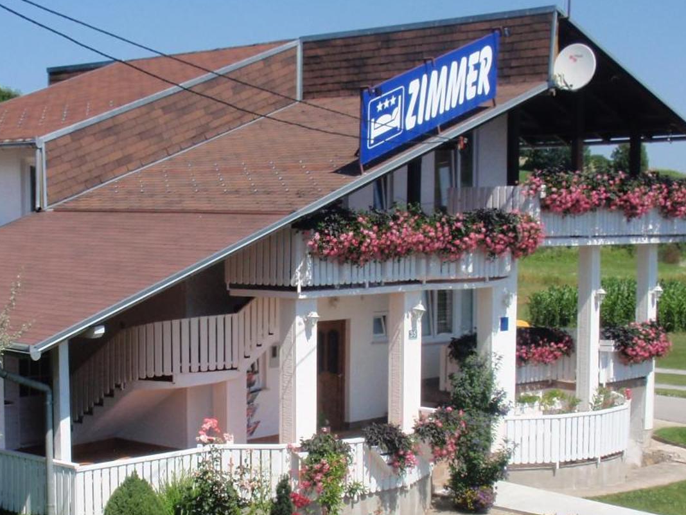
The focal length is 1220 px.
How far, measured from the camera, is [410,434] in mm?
19380

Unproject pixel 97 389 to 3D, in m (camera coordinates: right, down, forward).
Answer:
(-3.81, 2.04, 18.62)

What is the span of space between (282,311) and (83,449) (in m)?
4.20

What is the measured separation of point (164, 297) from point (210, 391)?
67.8 inches

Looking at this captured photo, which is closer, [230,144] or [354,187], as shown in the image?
[354,187]

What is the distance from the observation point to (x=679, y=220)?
1039 inches

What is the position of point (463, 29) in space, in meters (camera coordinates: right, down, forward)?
(2.24, -4.25, 23.34)

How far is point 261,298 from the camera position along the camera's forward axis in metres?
18.8

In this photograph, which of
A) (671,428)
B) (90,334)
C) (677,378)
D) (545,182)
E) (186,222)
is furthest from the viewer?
(677,378)

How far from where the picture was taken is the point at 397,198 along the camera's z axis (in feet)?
75.3

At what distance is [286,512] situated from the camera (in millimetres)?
16394

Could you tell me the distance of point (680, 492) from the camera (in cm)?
2306

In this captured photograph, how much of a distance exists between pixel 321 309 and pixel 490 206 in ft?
11.8

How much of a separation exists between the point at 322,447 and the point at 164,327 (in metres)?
2.92

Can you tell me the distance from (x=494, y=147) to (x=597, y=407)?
5523 mm

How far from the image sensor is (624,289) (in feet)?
203

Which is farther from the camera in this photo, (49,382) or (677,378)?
(677,378)

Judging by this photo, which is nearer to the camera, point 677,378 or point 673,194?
point 673,194

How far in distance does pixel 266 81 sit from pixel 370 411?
23.5 ft

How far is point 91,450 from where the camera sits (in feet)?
63.9

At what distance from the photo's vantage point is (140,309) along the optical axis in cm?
2015

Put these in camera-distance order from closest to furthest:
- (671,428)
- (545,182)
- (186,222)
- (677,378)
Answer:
(186,222) → (545,182) → (671,428) → (677,378)

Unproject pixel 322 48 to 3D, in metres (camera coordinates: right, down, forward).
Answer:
(-0.45, -4.38, 25.98)
